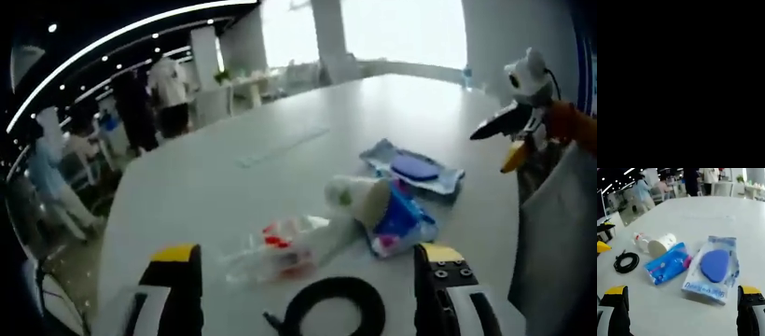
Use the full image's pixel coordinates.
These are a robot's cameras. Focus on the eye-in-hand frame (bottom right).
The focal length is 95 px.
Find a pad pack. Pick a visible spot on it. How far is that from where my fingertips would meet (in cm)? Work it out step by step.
Where the fingertips would meet: at (689, 284), depth: about 12.8 cm
Pad pack: at (669, 264), depth: about 25.1 cm
Forward = object depth - fingertip depth = 25.1 - 12.8 = 12.3 cm
Right of the fingertips: about -4.5 cm
Down from the fingertips: about -0.4 cm
Total distance = sqrt(forward^2 + right^2 + down^2) = sqrt(12.3^2 + (-4.5)^2 + (-0.4)^2) = 13.1 cm
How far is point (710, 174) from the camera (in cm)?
185.5
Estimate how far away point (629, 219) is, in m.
3.437
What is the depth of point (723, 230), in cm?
37.1
